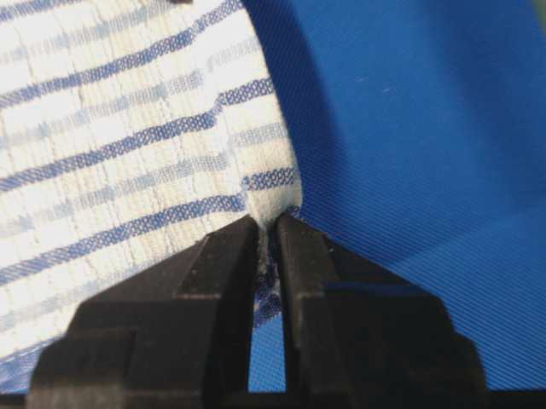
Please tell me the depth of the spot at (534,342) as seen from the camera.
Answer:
18.9 cm
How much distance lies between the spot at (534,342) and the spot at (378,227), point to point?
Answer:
6.6 cm
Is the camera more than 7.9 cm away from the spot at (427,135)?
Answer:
Yes
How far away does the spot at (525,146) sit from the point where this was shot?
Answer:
19.8 cm
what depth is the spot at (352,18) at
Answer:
19.7 cm
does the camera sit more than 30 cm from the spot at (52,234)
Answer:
No
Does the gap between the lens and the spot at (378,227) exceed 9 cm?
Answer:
Yes
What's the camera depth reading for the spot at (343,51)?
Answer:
19.5 cm
